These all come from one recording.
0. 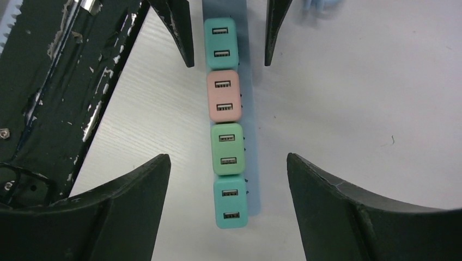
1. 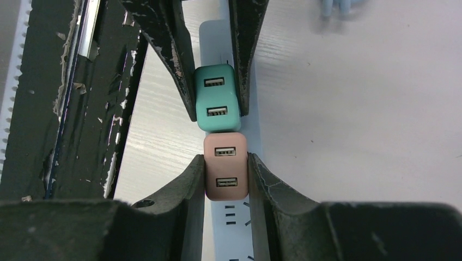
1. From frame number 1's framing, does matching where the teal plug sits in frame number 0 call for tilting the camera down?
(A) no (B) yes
(A)
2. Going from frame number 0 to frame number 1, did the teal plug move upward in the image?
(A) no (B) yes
(B)
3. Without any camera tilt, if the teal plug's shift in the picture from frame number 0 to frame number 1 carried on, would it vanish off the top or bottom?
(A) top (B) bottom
(A)
